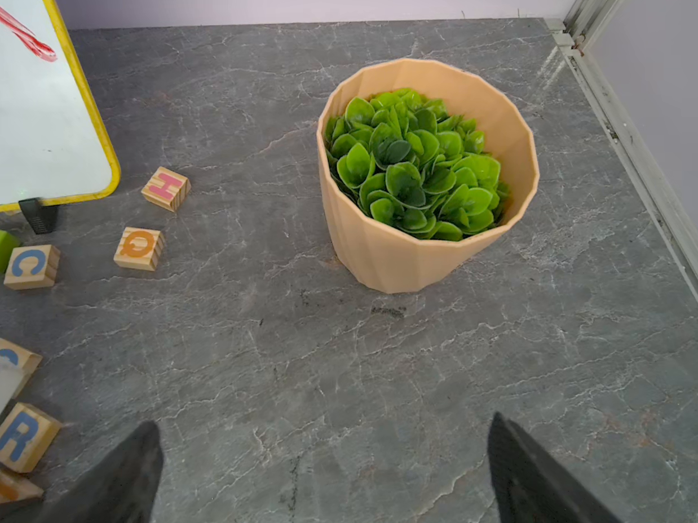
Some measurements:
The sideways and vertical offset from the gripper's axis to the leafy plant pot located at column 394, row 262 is 1.7 inches to the right and 1.3 inches down.
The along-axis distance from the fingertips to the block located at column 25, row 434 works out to 4.1 inches.
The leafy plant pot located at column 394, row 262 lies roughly 5.9 inches from the fingertips.
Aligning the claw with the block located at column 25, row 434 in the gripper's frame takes 7.8 inches to the left and 5.4 inches down.
